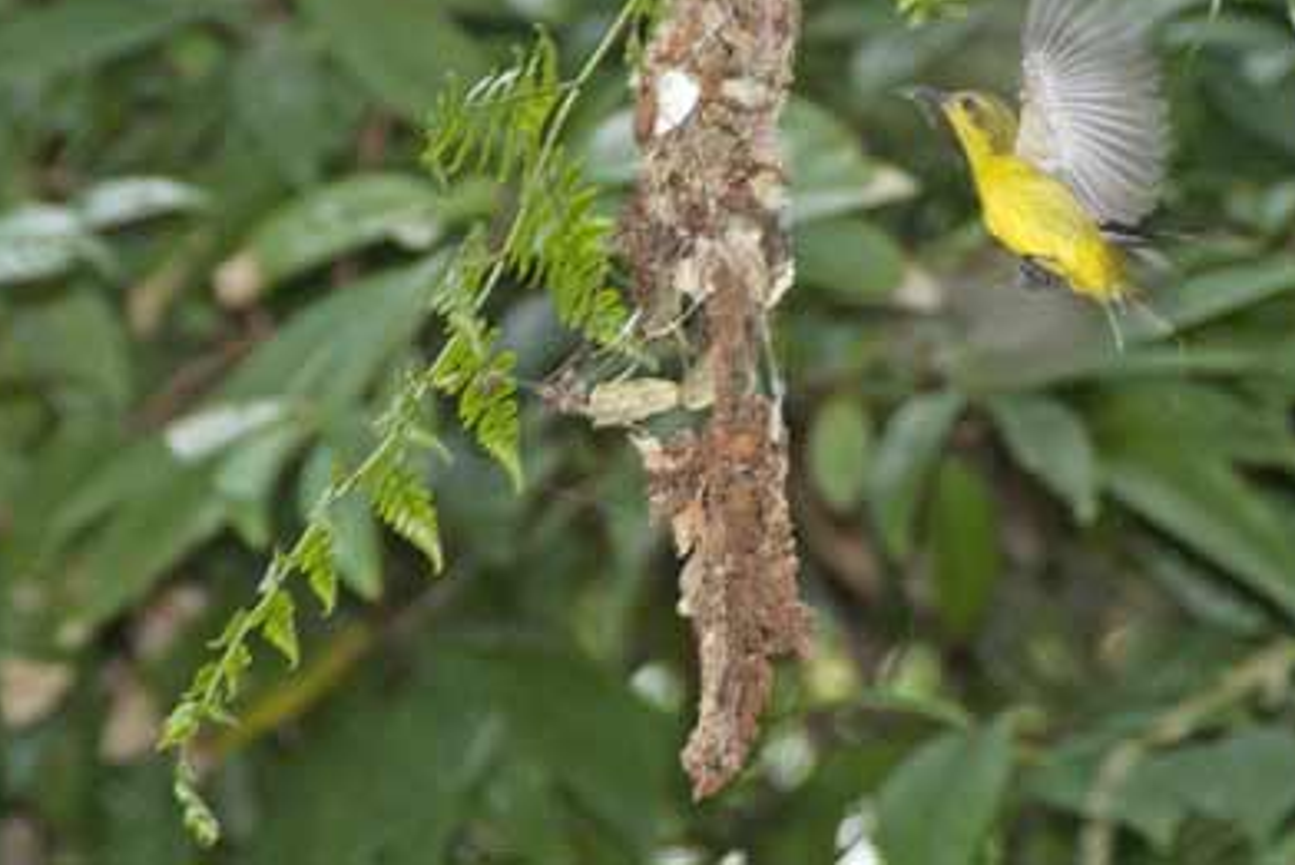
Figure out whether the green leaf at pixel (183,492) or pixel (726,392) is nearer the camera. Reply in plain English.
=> Out of pixel (726,392) and the green leaf at pixel (183,492), closest to the camera is pixel (726,392).
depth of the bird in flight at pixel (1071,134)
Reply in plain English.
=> The photo places the bird in flight at pixel (1071,134) at a depth of 3.2 feet.
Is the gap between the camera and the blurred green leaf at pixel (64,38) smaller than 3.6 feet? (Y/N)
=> N
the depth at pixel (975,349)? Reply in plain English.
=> Pixel (975,349) lies at roughly 5.2 feet from the camera.
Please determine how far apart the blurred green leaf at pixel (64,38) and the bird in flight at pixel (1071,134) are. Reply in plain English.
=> distance from the blurred green leaf at pixel (64,38) to the bird in flight at pixel (1071,134) is roughly 2.4 feet
